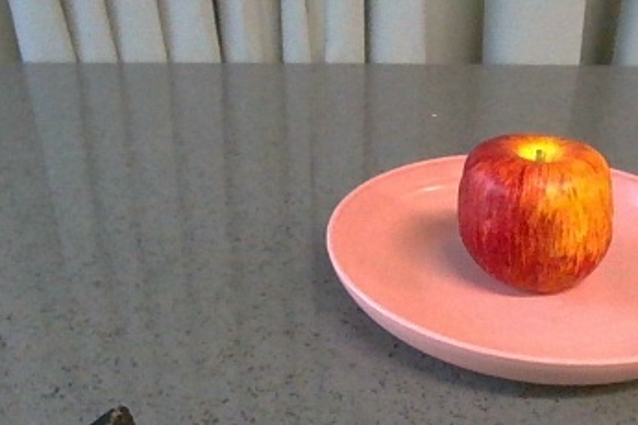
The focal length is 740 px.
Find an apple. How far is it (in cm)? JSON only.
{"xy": [537, 191], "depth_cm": 30.5}
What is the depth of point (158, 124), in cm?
55.8
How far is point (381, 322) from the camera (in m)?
0.294
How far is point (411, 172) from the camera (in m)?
0.413
